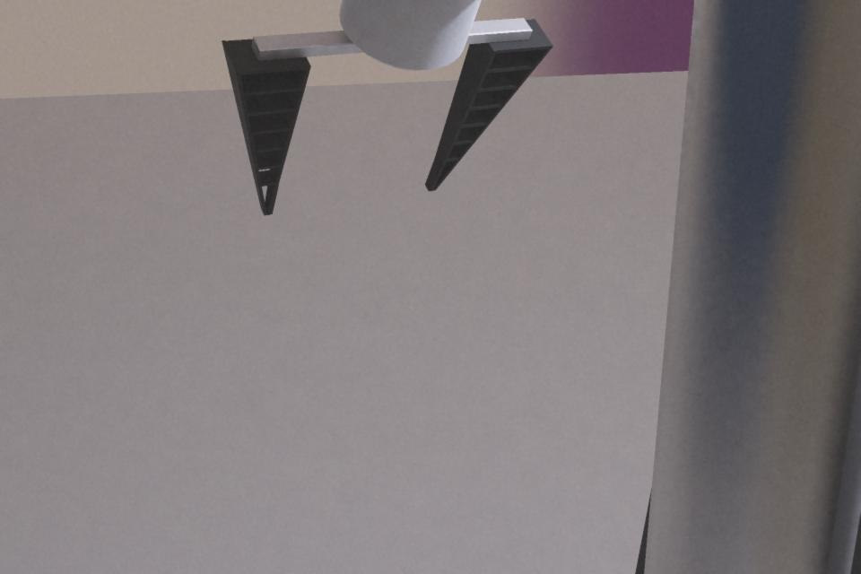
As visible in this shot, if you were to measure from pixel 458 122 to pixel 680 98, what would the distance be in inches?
185.66

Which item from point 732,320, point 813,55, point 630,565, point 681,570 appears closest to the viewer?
point 813,55

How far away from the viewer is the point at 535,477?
7.829ft

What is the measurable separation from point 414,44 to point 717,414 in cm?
24.4

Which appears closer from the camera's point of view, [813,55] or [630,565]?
[813,55]

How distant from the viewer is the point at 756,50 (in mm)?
205

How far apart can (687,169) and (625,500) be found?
7.194 ft

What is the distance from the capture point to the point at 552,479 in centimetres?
238.4

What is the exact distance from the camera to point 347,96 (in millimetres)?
4754

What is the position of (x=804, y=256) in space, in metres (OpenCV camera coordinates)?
(0.075, -0.006, 0.213)

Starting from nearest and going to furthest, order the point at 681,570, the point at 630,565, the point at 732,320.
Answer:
the point at 732,320, the point at 681,570, the point at 630,565

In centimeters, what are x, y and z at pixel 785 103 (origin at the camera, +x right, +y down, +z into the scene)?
(6.8, -3.5, 20.5)

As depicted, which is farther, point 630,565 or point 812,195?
point 630,565

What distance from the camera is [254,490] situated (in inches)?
90.24

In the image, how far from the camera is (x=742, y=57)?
0.21 m

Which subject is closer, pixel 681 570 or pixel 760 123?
pixel 760 123

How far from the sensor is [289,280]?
3161mm

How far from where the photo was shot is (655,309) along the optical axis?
3126mm

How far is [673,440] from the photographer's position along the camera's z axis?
24.5 cm

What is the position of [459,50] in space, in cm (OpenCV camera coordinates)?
(1.2, -10.0, 44.9)

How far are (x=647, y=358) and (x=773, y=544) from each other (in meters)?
2.69

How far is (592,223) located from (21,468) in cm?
206.3
